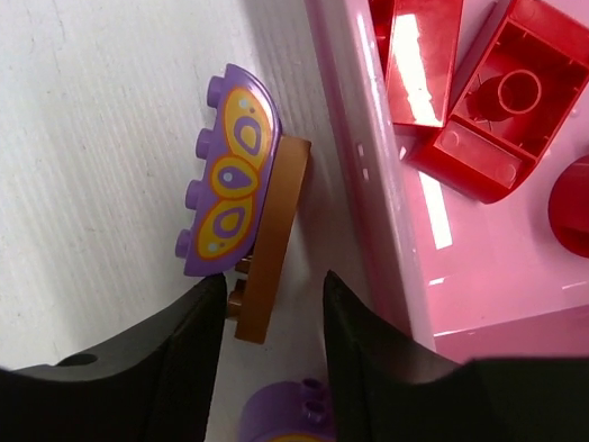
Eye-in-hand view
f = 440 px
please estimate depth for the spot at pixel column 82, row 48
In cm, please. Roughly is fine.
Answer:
15
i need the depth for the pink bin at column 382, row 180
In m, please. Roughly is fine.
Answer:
0.08
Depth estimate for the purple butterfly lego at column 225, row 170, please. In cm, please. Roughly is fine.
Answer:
12
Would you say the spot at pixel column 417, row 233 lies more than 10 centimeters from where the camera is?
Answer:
yes
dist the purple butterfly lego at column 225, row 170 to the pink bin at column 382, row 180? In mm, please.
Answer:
55
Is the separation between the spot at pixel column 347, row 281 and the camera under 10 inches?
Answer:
yes
